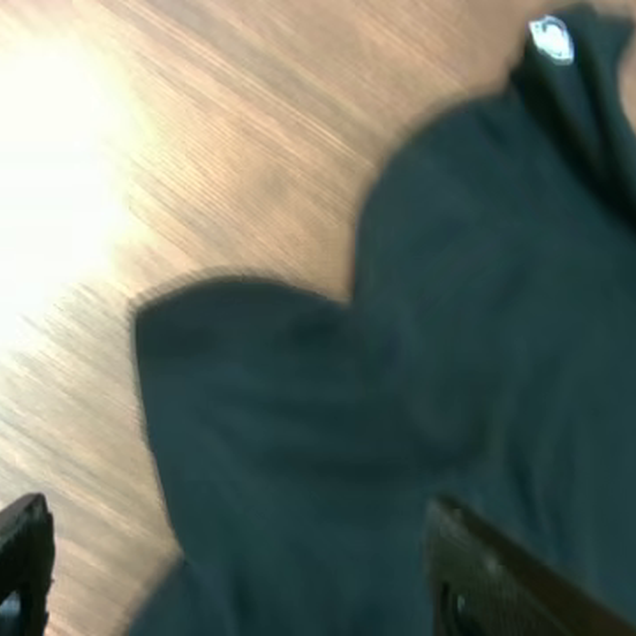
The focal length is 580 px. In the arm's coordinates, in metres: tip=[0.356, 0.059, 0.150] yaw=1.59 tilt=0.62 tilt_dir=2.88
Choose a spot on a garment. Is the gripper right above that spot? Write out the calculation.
Garment: at (543, 377)
Going straight down, the gripper lands at: (168, 442)
Offset right in the picture ≈ 0.191 m
Offset up in the picture ≈ 0.031 m
Picture right, in the arm's axes = (cos(yaw), sin(yaw)) = (cos(1.59), sin(1.59)) = (-0.019, 1.000)
Picture up, in the arm's axes = (-sin(yaw), cos(yaw)) = (-1.000, -0.019)
Move = offset right * picture right + offset up * picture up = 0.191 * (-0.019, 1.000) + 0.031 * (-1.000, -0.019) = (-0.035, 0.190) m
Goal = tip + move = (0.356, 0.059) + (-0.035, 0.190) = (0.321, 0.249) m
Length of the move = sqrt((-0.035)^2 + 0.190^2) = 0.193 m
Lined up (within 0.02 m)? 0.193 >= 0.02, so no
